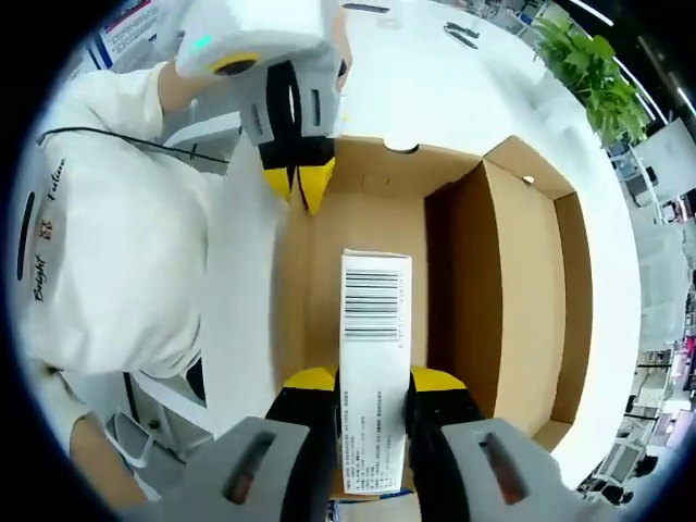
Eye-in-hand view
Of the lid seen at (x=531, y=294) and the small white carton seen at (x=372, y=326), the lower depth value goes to the small white carton.
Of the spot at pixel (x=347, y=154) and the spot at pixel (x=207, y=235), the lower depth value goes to the spot at pixel (x=347, y=154).
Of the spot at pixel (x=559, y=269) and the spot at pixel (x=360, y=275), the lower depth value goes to the spot at pixel (x=360, y=275).
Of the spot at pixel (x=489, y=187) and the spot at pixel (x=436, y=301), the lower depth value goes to the spot at pixel (x=489, y=187).
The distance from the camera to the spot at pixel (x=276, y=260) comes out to 8.7 inches.
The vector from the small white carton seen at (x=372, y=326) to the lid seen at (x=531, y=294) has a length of 6.5 inches.
